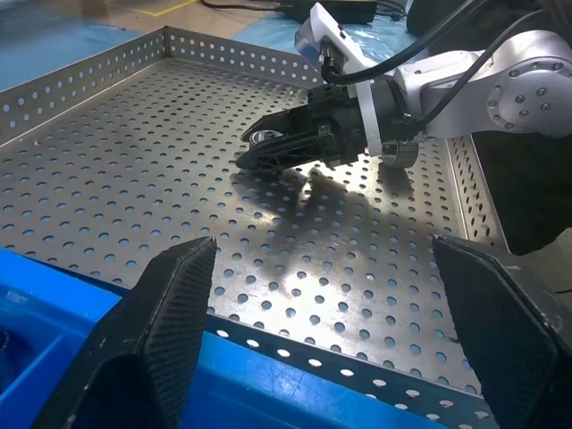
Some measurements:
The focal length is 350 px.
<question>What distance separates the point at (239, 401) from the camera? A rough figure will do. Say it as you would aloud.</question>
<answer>Twelve centimetres</answer>
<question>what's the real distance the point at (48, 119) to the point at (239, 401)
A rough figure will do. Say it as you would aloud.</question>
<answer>Thirty-three centimetres</answer>
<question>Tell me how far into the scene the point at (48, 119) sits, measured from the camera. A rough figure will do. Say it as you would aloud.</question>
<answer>Thirty-three centimetres</answer>
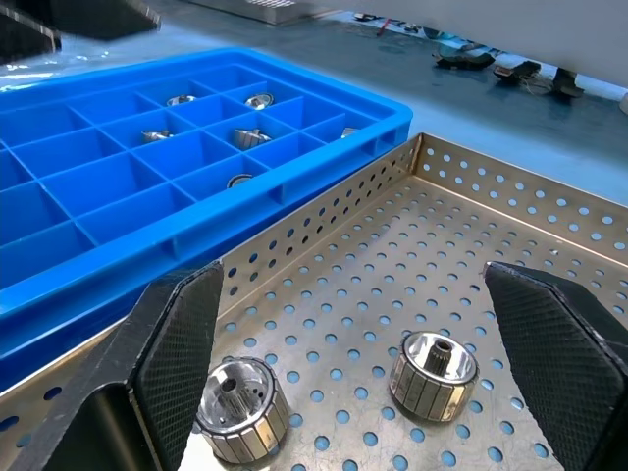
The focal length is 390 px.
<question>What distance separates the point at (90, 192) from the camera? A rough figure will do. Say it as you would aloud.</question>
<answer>Twenty-five centimetres</answer>
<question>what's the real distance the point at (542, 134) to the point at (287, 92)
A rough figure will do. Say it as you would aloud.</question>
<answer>Twenty-seven centimetres</answer>
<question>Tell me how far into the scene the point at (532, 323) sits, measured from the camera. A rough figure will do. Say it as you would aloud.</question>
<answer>Eight centimetres</answer>
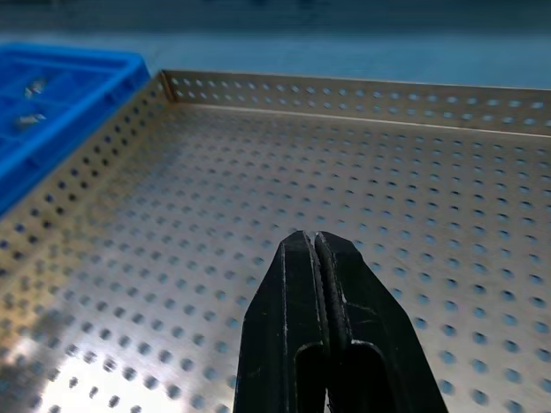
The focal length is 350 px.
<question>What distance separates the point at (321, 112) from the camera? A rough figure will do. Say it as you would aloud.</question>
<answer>Thirty-five centimetres</answer>
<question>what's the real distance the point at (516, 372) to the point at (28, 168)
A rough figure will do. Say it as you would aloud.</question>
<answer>Thirty-eight centimetres</answer>
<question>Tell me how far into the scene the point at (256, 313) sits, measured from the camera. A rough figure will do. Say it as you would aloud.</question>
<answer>Seven centimetres</answer>
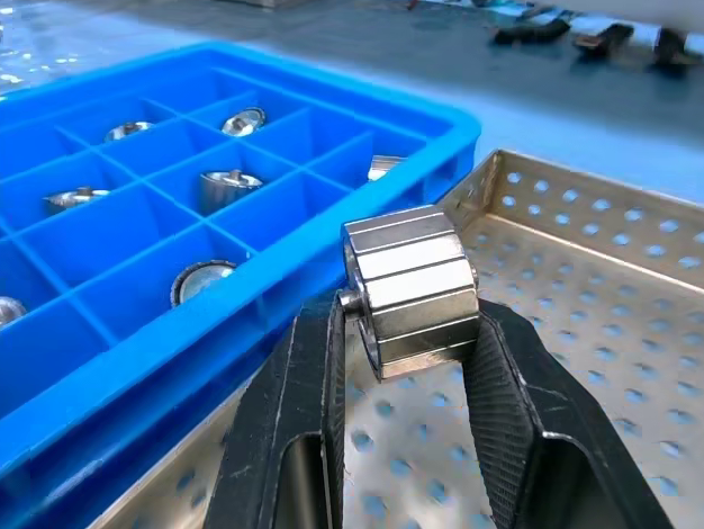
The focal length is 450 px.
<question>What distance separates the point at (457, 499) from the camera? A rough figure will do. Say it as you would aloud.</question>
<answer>Fourteen centimetres</answer>
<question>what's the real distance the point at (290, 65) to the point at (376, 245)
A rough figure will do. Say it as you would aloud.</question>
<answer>Twenty-four centimetres</answer>
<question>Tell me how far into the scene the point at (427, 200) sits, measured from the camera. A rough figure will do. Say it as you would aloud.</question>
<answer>Nineteen centimetres</answer>
